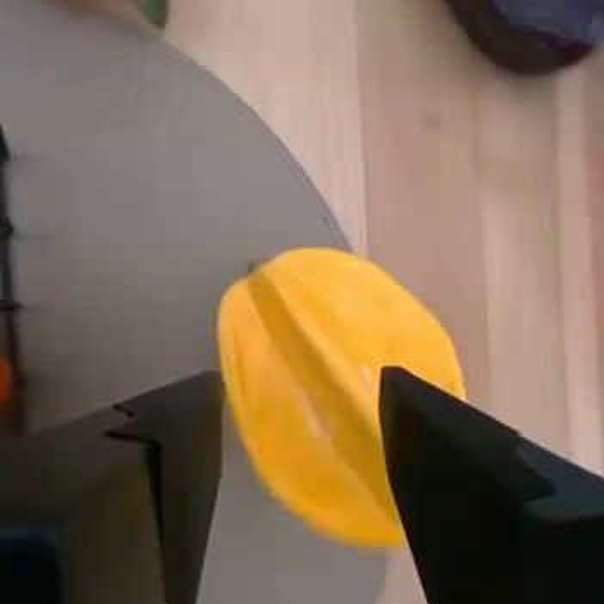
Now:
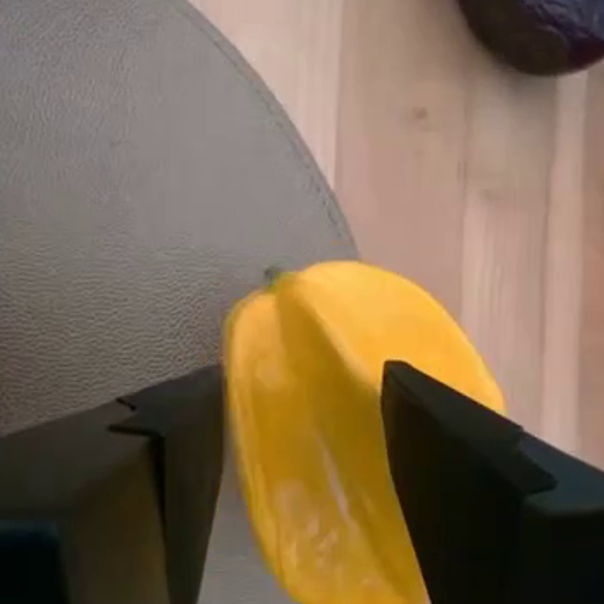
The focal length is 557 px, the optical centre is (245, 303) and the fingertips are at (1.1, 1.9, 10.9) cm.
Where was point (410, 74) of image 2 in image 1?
[422, 88]
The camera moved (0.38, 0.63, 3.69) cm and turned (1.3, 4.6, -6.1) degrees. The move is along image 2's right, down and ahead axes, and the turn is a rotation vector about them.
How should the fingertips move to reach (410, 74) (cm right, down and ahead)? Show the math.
Match in image 1: (422, 88)
Lens distortion: small
Without the rotation = (422, 88) rotated by (-1.3, -4.6, 6.1) degrees = (393, 124)
Parallax in y = 124 - 74 = 50 px
Pixels from centre = 124 - 303 = -179 px
Depth = (focal length * move down - pixels from centre * move ahead) / parallax = (557 * 0.63 - (-179) * 3.69) / 50 = (350.91 - (-660.51)) / 50 = 1011.42 / 50 = 20.2 cm
Right of the camera = (x - centre x) * depth / focal length = (410 - 245) * 20.2 / 557 = 6.0 cm
Down from the camera = (y - centre y) * depth / focal length = (74 - 303) * 20.2 / 557 = -8.3 cm
Offset = (right, down, depth) - fingertips = (6.0, -8.3, 20.2) - (1.1, 1.9, 10.9) = (4.9, -10.2, 9.3) cm
Between the fingers? no
